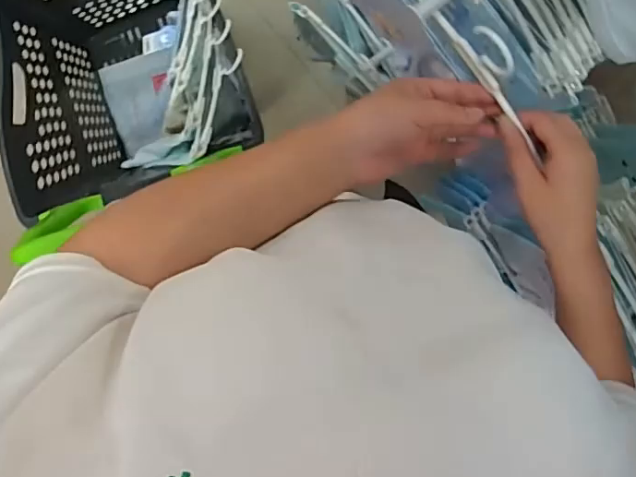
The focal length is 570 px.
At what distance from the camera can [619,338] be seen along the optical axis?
409mm

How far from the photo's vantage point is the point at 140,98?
132.1 cm

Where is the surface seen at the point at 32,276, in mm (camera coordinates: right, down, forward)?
(-172, 24, 312)

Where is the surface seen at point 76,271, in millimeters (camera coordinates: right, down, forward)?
(-143, 21, 317)

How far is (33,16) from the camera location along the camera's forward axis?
94.1cm

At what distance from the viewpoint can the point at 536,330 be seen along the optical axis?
25.0 cm

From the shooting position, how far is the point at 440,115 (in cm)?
40.4

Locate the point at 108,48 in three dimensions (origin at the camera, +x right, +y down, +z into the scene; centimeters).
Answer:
(-50.4, -47.2, 127.2)

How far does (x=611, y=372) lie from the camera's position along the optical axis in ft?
1.326

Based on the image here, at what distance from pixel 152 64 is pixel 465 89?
1.089 metres

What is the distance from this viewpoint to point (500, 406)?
213 mm

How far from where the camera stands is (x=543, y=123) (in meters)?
0.412

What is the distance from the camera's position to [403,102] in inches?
16.11
